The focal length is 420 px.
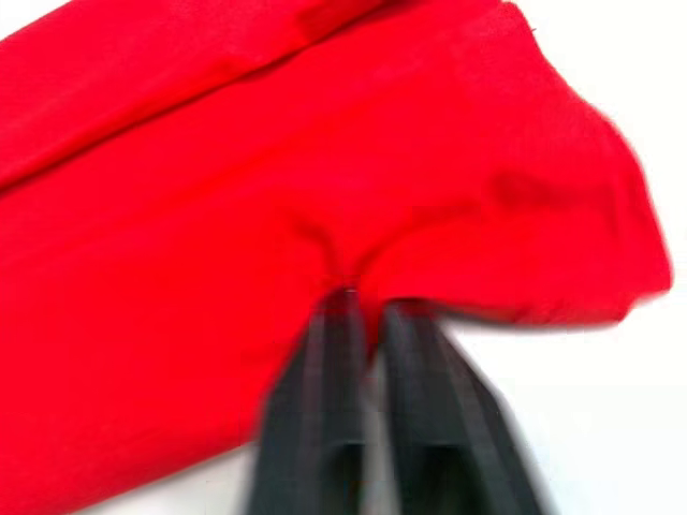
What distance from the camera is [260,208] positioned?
11.0cm

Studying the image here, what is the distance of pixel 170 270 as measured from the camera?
11.7 centimetres

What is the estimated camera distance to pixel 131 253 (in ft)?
0.40

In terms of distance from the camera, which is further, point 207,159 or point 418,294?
point 207,159

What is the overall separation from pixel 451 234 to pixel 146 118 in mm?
104

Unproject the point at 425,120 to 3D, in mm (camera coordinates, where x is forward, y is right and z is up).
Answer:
(107, 21, 34)

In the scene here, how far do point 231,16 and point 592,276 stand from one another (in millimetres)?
122

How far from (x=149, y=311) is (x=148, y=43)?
88 mm

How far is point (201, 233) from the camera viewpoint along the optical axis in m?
0.12

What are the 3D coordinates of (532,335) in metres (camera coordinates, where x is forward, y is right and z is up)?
(0.090, 0.041, -0.018)

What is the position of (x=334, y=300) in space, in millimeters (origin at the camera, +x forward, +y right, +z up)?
(86, -2, -10)

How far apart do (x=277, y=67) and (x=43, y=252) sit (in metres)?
0.09

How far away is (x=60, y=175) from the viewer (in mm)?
139

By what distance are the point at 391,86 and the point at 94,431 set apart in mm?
117

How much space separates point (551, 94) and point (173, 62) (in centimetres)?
11.1

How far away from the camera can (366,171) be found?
10.5 centimetres

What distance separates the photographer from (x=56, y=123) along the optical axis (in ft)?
0.46

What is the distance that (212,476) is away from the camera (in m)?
0.10

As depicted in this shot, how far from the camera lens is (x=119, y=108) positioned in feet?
0.44
